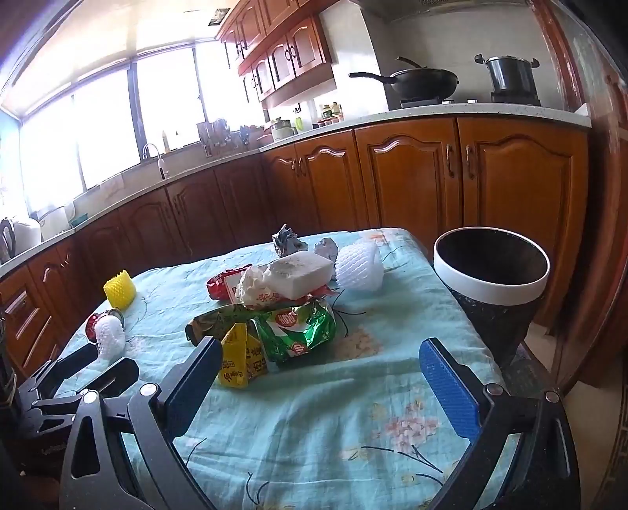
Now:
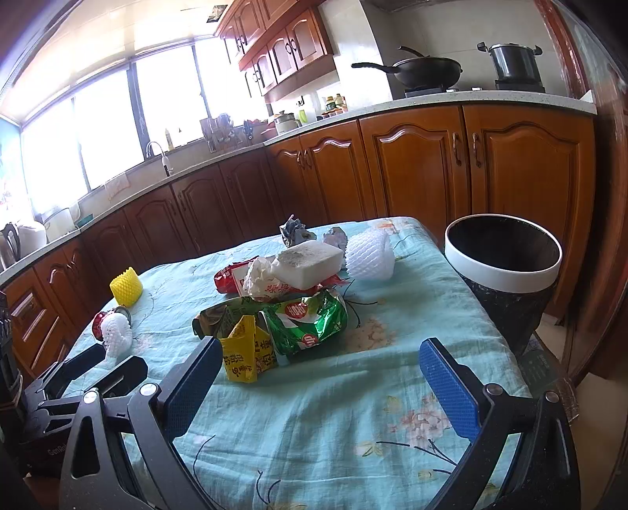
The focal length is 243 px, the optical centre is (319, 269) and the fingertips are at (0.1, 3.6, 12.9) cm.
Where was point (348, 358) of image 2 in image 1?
[335, 366]
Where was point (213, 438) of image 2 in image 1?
[204, 440]
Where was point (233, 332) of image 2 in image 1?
[225, 339]
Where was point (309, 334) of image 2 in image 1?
[298, 342]
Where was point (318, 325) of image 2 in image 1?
[307, 334]
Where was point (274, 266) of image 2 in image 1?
[266, 275]
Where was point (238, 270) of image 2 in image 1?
[231, 278]
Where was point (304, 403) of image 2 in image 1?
[293, 408]
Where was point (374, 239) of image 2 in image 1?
[364, 251]
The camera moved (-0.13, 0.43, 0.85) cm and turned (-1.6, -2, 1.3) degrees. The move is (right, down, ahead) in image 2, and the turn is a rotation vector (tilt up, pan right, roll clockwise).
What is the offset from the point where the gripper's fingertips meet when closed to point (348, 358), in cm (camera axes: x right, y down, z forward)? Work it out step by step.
Same point in image 1: (335, 366)
Lens distortion: small
Corrected for the turn = (335, 366) rotated by (1.6, 2, -1.3) degrees = (345, 358)
Disparity in x = 345 − 348 = -3 px, too small to triangulate
Estimated depth ≈ 21.4 cm
Right of the camera ≈ 2.6 cm
Down from the camera ≈ 8.2 cm
Offset = (right, down, depth) − fingertips = (2.6, 8.2, 21.4) − (0.1, 3.6, 12.9) = (2.5, 4.6, 8.5) cm
Would the fingertips close on that exact spot? no
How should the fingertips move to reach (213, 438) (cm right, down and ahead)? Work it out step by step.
Same point in image 1: (204, 440)
Lens distortion: too large to triangulate
Estimated depth ≈ 16.7 cm
Right of the camera ≈ -9.8 cm
Down from the camera ≈ 15.5 cm
Offset = (right, down, depth) − fingertips = (-9.8, 15.5, 16.7) − (0.1, 3.6, 12.9) = (-9.9, 11.9, 3.8) cm
Would the fingertips close on that exact spot? no
